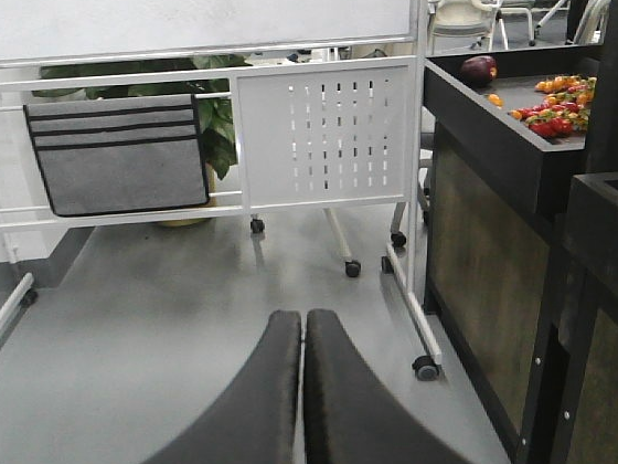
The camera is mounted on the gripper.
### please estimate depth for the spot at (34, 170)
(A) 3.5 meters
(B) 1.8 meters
(B) 1.8 meters

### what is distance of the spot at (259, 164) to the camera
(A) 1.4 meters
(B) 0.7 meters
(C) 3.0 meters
(A) 1.4 meters

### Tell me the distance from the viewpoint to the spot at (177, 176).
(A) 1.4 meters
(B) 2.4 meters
(A) 1.4 meters

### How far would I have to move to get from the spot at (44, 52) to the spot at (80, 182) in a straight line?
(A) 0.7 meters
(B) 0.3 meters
(B) 0.3 meters

